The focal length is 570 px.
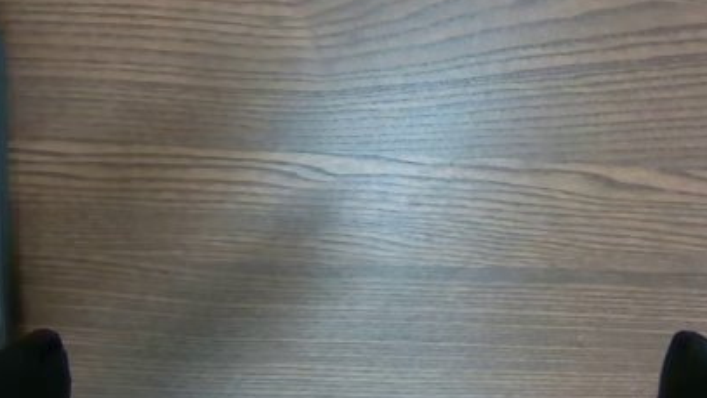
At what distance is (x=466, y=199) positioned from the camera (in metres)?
0.377

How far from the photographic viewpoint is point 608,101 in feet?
1.269

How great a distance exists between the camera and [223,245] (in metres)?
0.360

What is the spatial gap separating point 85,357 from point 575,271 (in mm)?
322

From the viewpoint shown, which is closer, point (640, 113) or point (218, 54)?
point (218, 54)

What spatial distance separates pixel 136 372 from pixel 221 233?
10.0 cm

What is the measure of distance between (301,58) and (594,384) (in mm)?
297

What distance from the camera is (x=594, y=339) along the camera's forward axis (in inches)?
15.41

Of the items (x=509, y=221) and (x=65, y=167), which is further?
(x=509, y=221)

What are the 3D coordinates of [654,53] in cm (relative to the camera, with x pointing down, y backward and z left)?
(-10.3, -39.0, -21.2)

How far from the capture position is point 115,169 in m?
0.350

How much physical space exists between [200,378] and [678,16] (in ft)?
1.340

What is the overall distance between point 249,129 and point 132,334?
0.146m

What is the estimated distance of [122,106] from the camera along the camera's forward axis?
0.349m

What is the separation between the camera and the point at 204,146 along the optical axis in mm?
356

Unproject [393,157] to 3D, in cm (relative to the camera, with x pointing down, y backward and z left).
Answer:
(-2.8, -37.0, -2.6)

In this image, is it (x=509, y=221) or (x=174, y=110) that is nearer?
(x=174, y=110)

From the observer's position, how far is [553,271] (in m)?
0.386

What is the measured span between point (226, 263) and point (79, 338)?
10.0 cm

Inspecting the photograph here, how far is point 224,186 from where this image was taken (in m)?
0.358

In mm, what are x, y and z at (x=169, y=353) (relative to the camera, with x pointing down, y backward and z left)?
(96, -358, 115)
